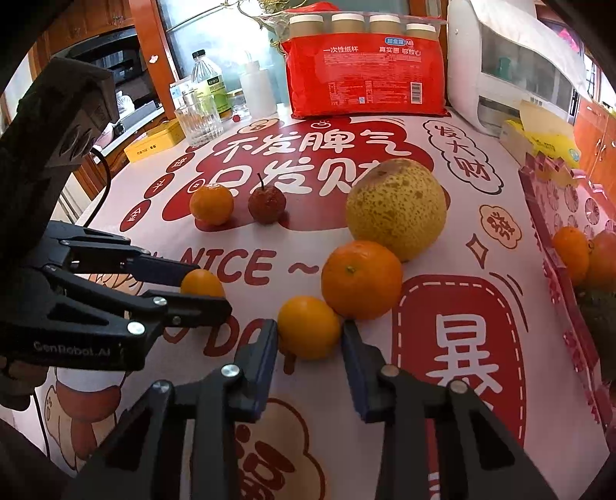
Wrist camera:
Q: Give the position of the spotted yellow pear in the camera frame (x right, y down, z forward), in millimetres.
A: (48, -31, 119)
